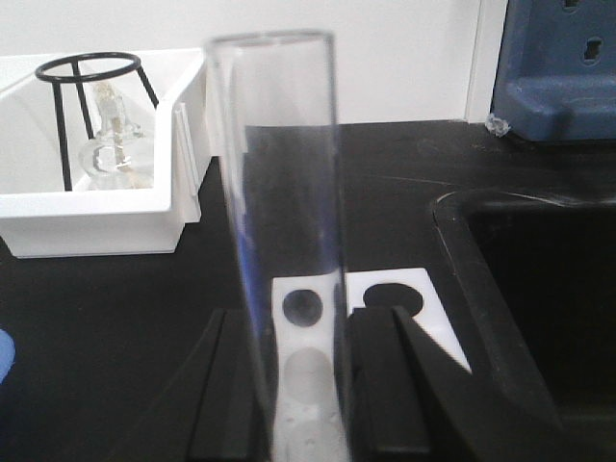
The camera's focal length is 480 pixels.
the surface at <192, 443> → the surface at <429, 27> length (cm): 56
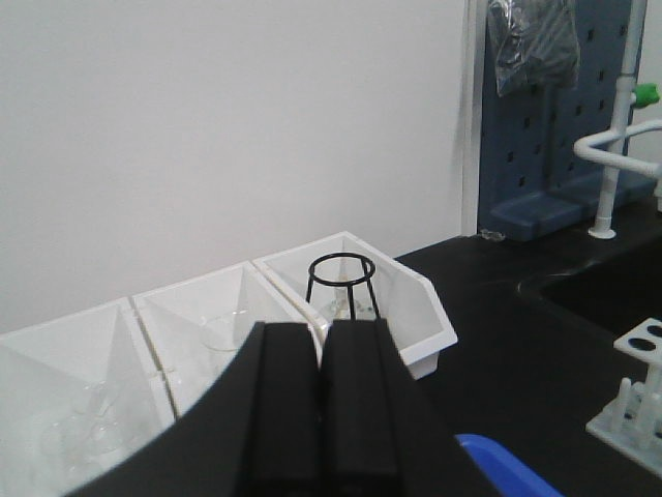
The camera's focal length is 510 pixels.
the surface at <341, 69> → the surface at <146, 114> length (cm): 29
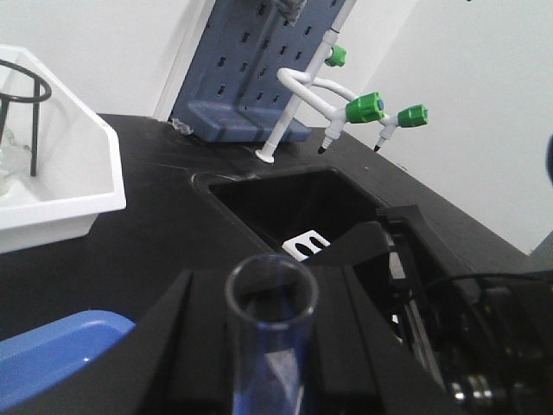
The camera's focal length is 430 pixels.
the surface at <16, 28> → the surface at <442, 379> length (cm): 61
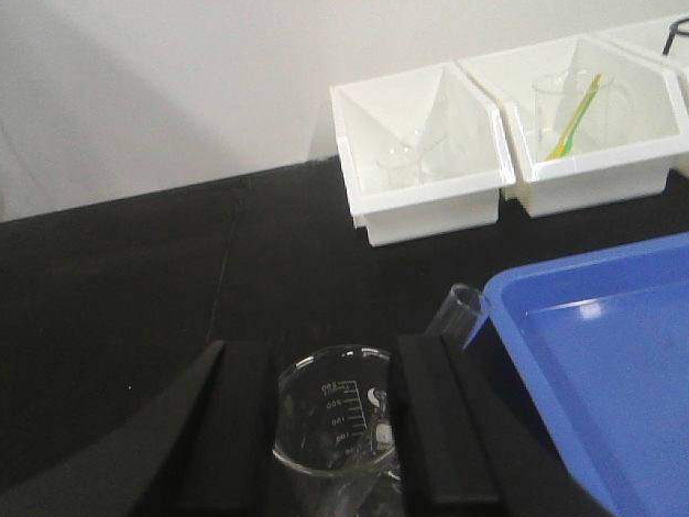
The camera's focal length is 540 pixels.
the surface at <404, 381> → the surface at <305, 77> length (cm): 68
